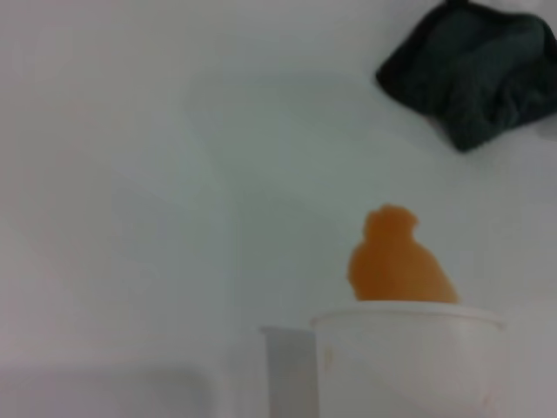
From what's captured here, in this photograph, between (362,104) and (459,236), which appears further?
(362,104)

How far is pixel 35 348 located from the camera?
210 mm

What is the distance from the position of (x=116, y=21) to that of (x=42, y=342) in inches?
6.98

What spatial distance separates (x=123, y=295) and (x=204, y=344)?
0.040m

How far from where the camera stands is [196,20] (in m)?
0.305

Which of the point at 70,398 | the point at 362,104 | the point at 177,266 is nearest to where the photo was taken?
the point at 70,398

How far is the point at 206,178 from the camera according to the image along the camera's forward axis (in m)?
0.259

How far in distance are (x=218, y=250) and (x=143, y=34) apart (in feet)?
0.440

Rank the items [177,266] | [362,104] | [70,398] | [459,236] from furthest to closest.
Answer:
[362,104]
[459,236]
[177,266]
[70,398]

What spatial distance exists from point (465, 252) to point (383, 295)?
0.170ft

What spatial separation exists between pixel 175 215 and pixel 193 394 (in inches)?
3.16

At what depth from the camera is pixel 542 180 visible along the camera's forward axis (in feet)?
0.972

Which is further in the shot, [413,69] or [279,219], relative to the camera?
[413,69]

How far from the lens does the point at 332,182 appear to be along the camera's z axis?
0.271 meters

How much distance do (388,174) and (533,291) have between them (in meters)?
0.090

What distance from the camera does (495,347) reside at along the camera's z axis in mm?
238

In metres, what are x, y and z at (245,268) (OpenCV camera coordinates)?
(-0.012, 0.026, 0.241)

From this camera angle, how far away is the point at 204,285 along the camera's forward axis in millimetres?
234

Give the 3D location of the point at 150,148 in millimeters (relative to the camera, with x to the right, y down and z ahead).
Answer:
(-60, -31, 261)

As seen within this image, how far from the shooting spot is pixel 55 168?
0.811 feet

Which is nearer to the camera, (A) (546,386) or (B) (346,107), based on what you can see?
(A) (546,386)

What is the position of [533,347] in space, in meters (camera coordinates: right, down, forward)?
(0.121, 0.063, 0.248)

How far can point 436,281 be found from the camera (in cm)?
25.5
